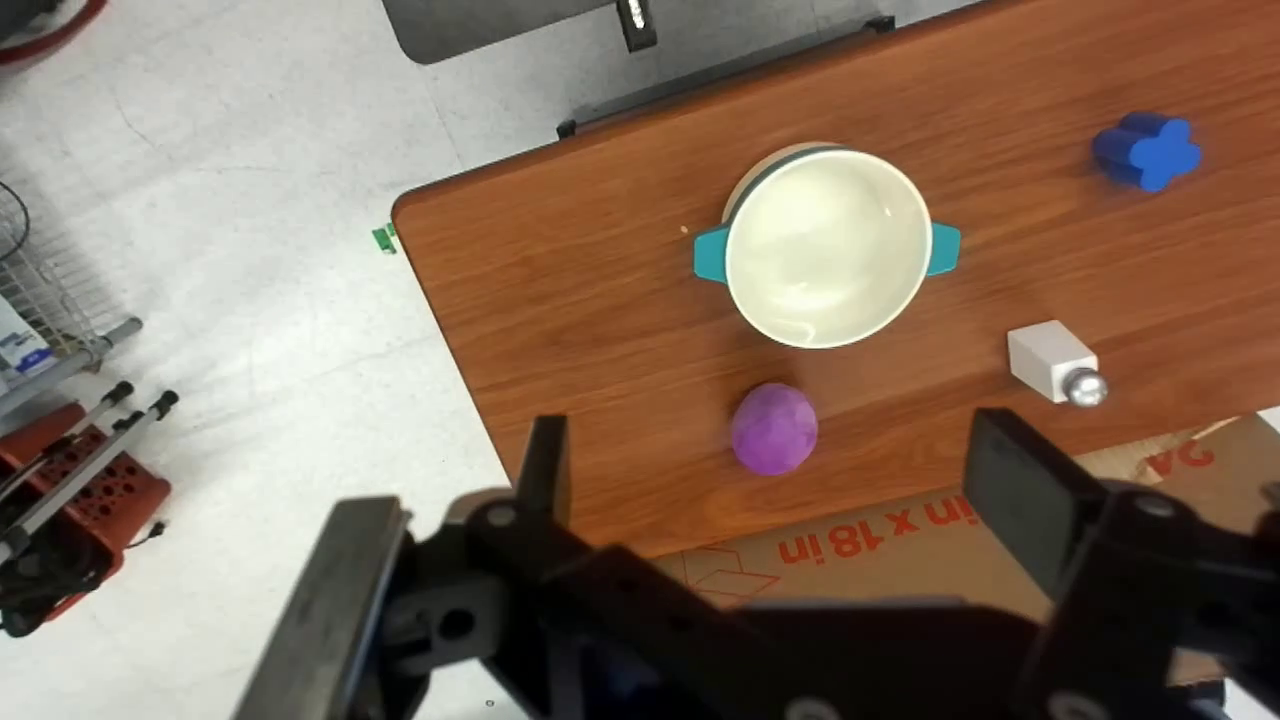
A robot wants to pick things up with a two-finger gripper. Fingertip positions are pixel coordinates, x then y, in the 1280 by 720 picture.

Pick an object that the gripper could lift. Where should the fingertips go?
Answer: [[713, 424], [830, 423]]

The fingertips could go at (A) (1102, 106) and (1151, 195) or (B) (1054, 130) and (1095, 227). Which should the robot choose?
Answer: A

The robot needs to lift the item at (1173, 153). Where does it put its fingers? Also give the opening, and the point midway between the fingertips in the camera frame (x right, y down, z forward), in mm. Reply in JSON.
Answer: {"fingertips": [[1135, 97], [1135, 193]], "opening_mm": 62, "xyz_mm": [317, -137, 469]}

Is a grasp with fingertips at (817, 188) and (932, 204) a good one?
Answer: No

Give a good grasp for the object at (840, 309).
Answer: [[832, 241], [919, 150]]

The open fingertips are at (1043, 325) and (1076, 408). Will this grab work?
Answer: Yes

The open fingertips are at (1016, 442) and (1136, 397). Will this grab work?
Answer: No

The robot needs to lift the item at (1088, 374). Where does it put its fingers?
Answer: [[1007, 382], [1116, 354]]

